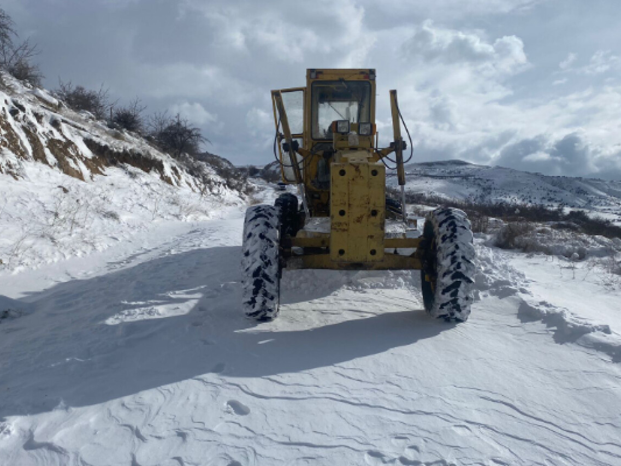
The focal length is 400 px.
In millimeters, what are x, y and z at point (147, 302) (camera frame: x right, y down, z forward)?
(-1752, 752, 4372)

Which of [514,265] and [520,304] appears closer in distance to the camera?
[520,304]

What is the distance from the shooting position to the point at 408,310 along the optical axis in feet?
15.0

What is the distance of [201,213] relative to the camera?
14.1m

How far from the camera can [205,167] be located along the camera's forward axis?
31.8m

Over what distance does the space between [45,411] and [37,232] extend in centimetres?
530

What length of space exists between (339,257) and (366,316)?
0.81 m

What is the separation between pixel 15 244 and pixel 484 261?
23.1 ft

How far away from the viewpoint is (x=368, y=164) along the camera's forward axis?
12.3ft

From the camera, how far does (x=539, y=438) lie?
222cm

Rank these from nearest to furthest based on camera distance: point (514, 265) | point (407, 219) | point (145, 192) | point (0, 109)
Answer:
point (407, 219) < point (514, 265) < point (0, 109) < point (145, 192)

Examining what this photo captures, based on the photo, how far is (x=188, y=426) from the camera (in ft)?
7.44

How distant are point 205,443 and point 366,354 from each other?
4.80 ft

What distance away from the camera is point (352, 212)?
3.79 m

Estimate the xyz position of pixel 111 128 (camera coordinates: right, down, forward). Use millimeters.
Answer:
(-9316, -4883, 19009)

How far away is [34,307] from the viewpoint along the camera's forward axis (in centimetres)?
439

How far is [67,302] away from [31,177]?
5.61 meters

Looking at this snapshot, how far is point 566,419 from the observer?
2396 millimetres

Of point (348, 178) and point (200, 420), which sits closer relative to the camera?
point (200, 420)

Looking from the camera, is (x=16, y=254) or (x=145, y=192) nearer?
(x=16, y=254)

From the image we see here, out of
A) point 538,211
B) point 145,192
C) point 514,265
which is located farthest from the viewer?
point 538,211

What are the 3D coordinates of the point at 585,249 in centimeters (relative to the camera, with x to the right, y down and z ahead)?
(587, 36, 852)

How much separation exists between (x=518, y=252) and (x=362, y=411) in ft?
25.1
